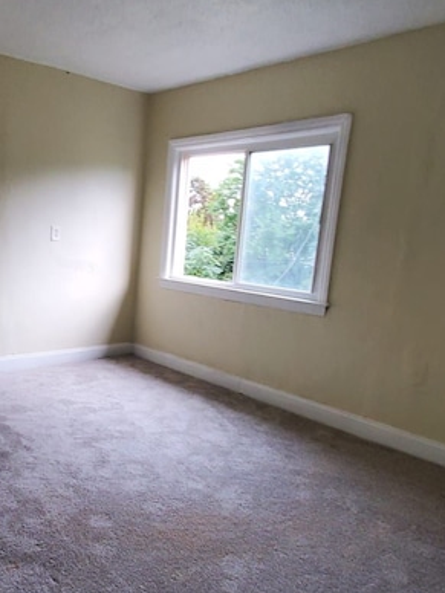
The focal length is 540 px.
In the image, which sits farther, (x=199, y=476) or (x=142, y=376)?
(x=142, y=376)

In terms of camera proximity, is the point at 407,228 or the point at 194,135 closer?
the point at 407,228

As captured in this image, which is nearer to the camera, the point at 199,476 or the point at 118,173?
the point at 199,476

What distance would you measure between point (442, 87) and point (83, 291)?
9.66 feet

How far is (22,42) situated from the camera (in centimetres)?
359

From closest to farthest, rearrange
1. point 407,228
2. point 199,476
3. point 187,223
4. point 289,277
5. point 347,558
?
point 347,558, point 199,476, point 407,228, point 289,277, point 187,223

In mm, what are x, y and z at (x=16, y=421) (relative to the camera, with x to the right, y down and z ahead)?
(-1270, 768, 3118)

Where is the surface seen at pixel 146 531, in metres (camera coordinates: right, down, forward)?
(-0.32, 0.96, 2.13)

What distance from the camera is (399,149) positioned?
3435 mm

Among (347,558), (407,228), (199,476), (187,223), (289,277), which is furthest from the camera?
(187,223)

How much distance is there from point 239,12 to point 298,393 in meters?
2.40

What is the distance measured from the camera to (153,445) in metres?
3.01

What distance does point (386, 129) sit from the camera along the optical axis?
137 inches

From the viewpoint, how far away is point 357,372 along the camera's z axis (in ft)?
11.8

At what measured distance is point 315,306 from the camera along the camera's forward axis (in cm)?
380

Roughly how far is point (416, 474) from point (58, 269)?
2.99 m

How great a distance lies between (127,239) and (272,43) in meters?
2.05

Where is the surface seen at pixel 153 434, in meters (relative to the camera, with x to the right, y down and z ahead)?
(-0.42, 0.83, 3.16)

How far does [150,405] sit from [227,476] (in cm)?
109

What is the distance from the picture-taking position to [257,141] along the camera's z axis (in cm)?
412

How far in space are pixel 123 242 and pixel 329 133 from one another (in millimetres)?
2025

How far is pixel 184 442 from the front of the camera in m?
3.11

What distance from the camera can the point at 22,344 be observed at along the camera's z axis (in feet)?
13.9
